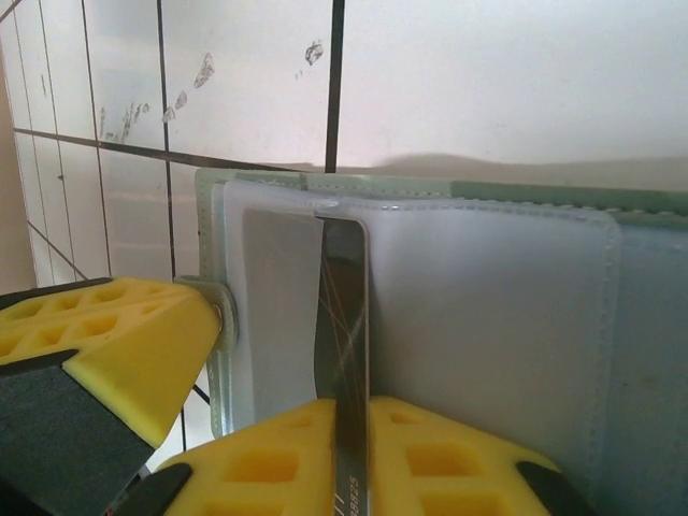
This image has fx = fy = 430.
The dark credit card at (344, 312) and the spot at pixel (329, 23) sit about seven centimetres from each other.
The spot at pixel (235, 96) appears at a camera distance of thirteen centimetres.
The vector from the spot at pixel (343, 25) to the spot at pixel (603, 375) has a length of eight centimetres.
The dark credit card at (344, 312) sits nine centimetres from the camera.
